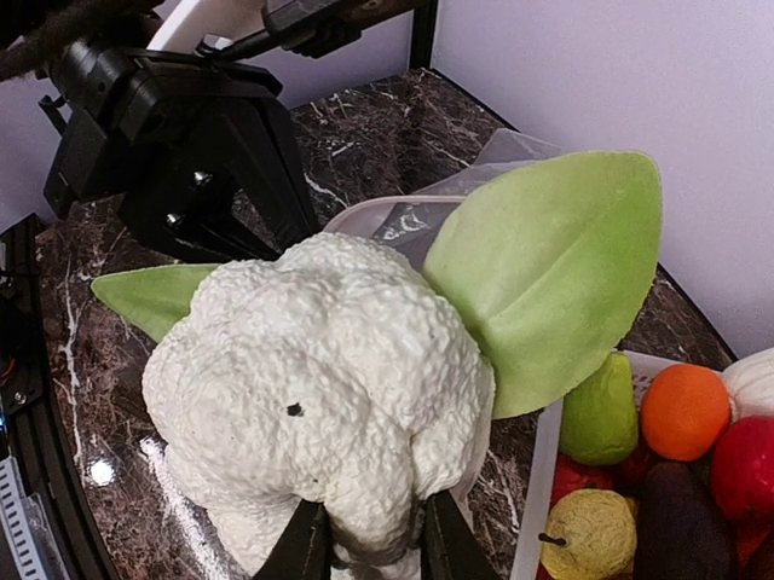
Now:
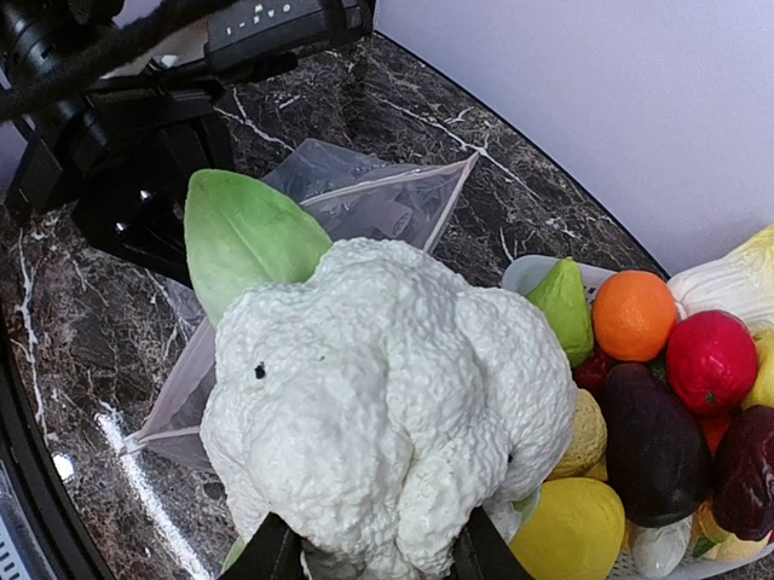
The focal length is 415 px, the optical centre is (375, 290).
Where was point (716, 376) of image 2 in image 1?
[759, 494]
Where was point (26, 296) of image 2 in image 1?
[70, 337]
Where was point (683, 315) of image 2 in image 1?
[735, 416]
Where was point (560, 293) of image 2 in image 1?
[607, 388]
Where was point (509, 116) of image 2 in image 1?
hidden
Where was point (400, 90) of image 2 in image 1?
[458, 137]
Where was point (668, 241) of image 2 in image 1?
[727, 308]
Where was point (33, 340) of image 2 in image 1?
[75, 382]
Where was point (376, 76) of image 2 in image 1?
[433, 122]
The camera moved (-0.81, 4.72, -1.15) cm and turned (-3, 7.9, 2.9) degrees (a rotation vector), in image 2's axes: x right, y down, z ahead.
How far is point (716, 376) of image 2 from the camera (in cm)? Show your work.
Same point in image 1: (759, 494)
Lens distortion: too large to triangulate
Estimated depth: about 20.9 cm
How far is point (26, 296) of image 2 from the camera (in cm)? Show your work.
Same point in image 1: (70, 337)
Lens distortion: too large to triangulate
Estimated depth: about 34.7 cm
